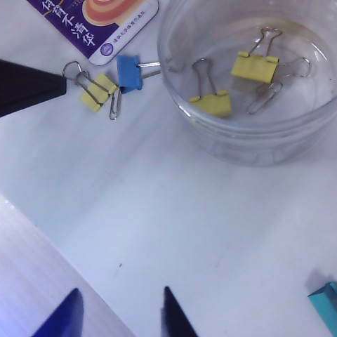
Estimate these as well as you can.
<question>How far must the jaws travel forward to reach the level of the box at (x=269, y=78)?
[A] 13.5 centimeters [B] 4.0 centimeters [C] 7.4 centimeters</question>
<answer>A</answer>
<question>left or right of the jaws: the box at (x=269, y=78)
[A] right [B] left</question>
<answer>A</answer>
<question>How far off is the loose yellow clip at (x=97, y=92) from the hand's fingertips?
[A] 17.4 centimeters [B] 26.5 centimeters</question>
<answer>A</answer>
